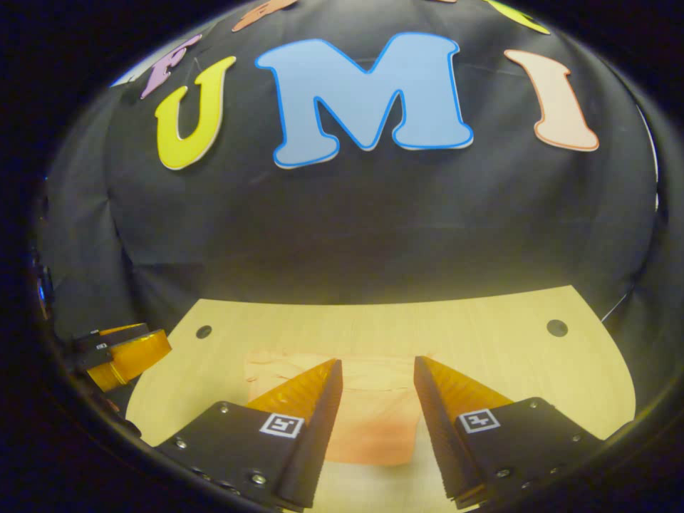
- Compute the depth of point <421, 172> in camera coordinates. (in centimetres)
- 24.8 centimetres.
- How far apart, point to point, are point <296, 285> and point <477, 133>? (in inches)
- 14.3 inches.
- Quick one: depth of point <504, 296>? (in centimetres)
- 27.4 centimetres.
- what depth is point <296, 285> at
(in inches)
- 14.5 inches.
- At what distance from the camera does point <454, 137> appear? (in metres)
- 0.215 metres.
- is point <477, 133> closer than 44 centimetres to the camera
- Yes.
